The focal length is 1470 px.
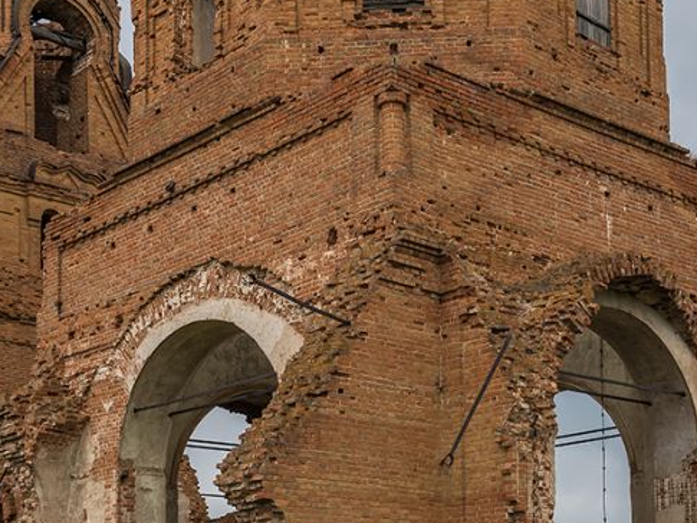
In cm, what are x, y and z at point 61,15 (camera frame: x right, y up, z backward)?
(-606, 520, -3107)

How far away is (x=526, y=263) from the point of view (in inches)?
618

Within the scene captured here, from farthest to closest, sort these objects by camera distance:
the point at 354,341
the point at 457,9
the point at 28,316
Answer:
the point at 28,316 > the point at 457,9 > the point at 354,341

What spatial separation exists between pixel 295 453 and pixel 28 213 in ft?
50.5

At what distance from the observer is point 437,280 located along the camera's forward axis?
1493 centimetres

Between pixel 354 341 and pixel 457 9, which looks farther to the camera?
pixel 457 9

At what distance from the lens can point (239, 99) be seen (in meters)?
17.8

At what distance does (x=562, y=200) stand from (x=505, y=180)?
0.93m

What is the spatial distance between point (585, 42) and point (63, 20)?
15.9 m

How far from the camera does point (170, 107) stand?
19048mm

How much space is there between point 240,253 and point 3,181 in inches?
478

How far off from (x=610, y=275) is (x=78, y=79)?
17.7 m

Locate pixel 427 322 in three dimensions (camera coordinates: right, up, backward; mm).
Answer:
(800, -618, -14812)

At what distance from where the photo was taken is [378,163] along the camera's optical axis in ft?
49.0

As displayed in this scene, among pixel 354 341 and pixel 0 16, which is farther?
pixel 0 16

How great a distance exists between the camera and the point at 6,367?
26.3 m

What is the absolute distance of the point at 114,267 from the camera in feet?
61.3

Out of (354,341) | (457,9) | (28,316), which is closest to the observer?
(354,341)

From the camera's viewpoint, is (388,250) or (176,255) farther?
(176,255)

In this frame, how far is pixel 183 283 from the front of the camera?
17313mm

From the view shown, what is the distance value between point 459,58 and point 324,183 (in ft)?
8.81

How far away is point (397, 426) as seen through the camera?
47.2 feet

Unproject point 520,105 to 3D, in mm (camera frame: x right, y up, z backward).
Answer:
(1913, 1729, -16271)
